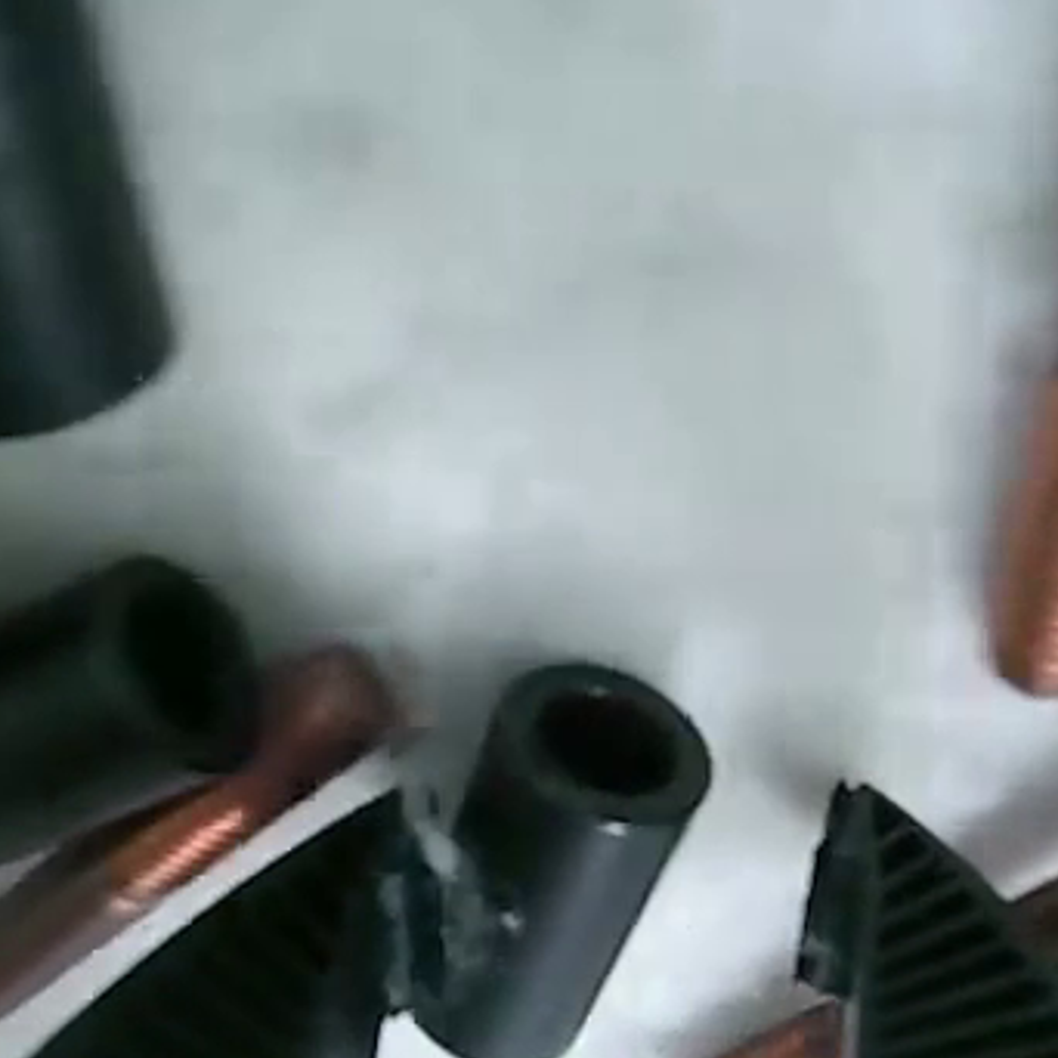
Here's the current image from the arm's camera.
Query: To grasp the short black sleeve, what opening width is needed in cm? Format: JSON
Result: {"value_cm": 1.9}
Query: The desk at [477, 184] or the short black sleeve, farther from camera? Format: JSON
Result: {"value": "short black sleeve"}
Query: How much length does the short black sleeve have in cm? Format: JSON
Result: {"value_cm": 4.2}
